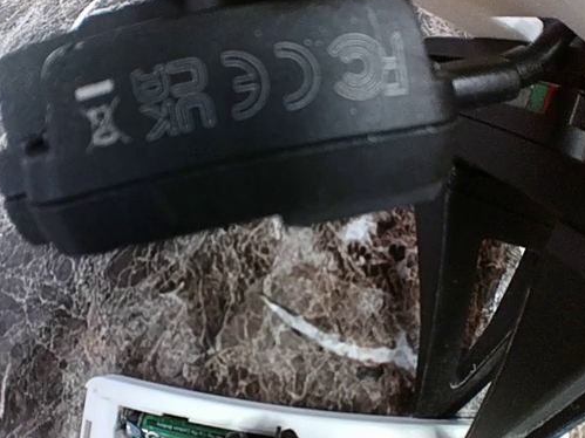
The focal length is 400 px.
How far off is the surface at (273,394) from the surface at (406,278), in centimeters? 5.6 centimeters
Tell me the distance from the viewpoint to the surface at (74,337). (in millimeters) 117 millimeters
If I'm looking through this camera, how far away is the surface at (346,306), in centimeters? 12.5 centimeters
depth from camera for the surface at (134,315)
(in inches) 4.8 inches
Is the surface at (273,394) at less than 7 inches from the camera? Yes
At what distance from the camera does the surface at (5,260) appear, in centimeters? 12.4 centimeters
